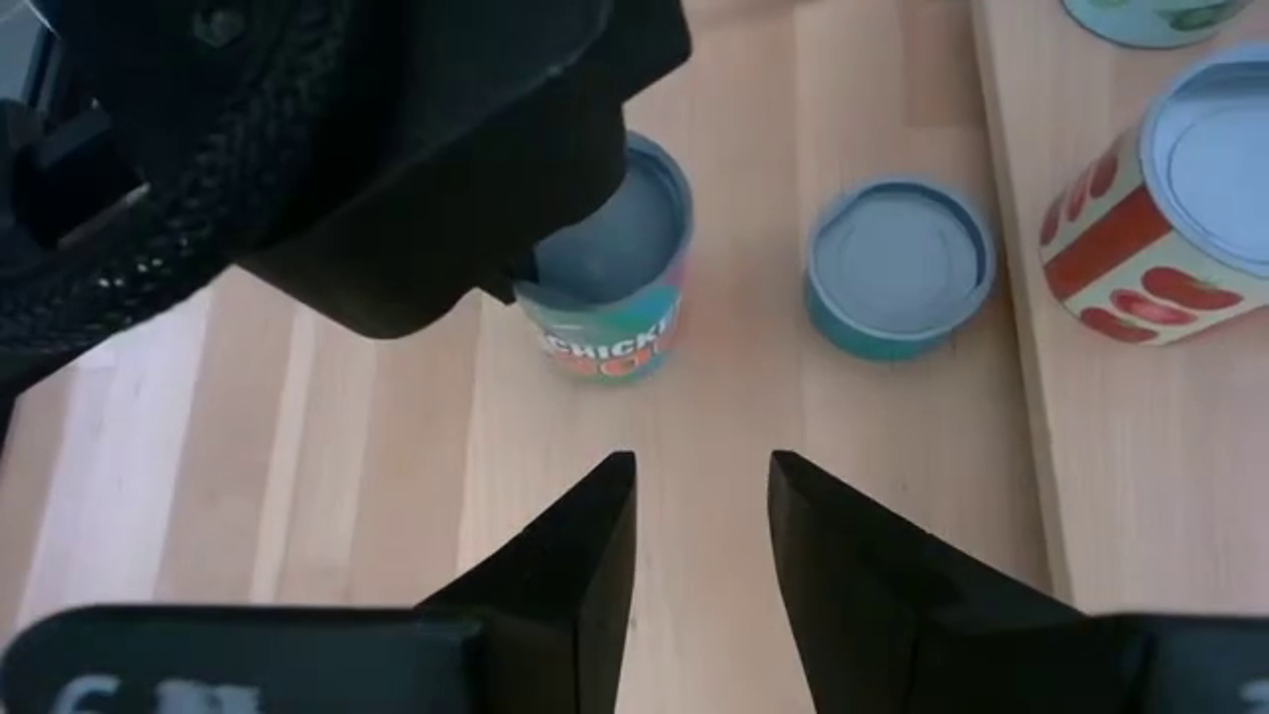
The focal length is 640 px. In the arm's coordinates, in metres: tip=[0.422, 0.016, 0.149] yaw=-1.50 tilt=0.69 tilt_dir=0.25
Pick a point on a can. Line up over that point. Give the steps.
Can: pixel (1153, 231)
Where the gripper would land: (723, 535)
Offset right in the image ≈ 0.115 m
Offset up in the image ≈ 0.068 m
Image right, in the arm's axes = (cos(yaw), sin(yaw)) = (cos(-1.50), sin(-1.50)) = (0.071, -0.997)
Image up, in the arm's axes = (-sin(yaw), cos(yaw)) = (0.997, 0.071)
Move = offset right * image right + offset up * image up = 0.115 * (0.071, -0.997) + 0.068 * (0.997, 0.071) = (0.076, -0.110) m
New position = tip + move = (0.422, 0.016) + (0.076, -0.110) = (0.498, -0.094) m
Distance to move = sqrt(0.076^2 + (-0.110)^2) = 0.134 m
Lined up to begin with (within 0.02 m)? 0.134 >= 0.02, so no
